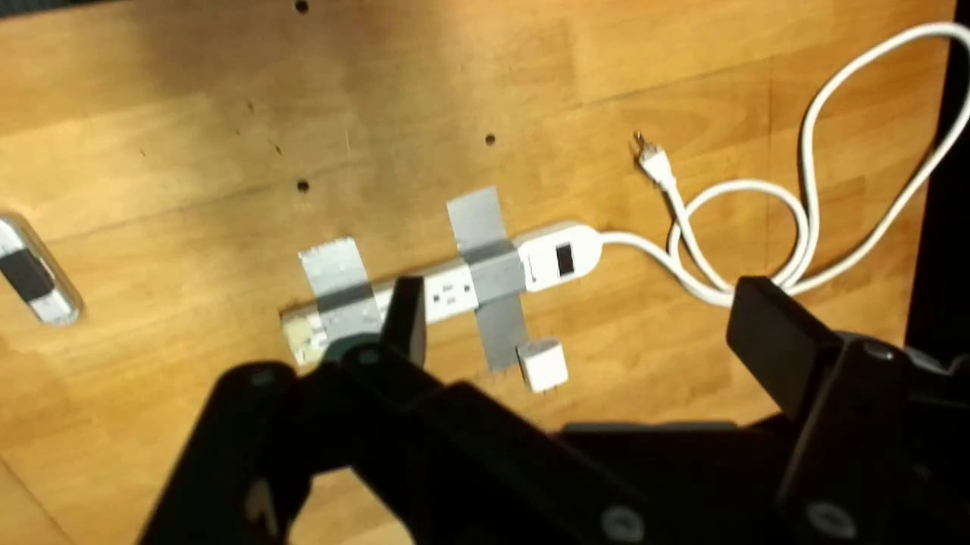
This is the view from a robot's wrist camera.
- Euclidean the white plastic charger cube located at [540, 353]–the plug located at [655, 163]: 8 inches.
